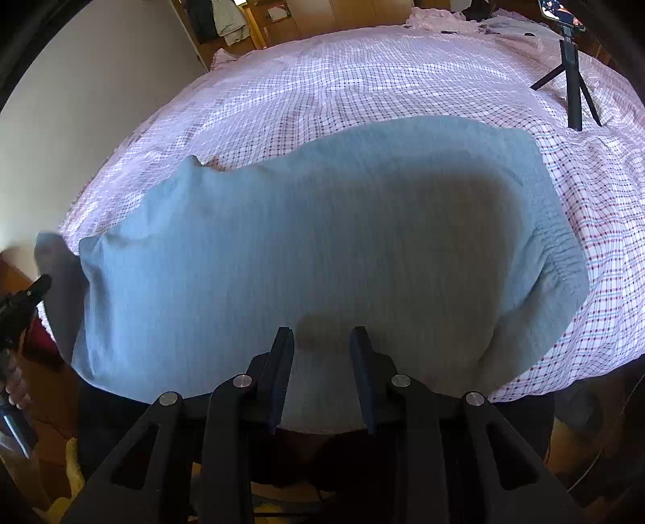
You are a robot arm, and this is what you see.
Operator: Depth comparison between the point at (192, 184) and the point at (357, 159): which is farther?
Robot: the point at (192, 184)
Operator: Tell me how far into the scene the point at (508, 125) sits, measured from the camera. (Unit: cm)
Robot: approximately 13.1 centimeters
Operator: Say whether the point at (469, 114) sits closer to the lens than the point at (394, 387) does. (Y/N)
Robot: N
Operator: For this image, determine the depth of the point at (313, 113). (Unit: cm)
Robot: approximately 22.2 centimeters
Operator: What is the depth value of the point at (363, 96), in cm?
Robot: approximately 21.9 centimeters
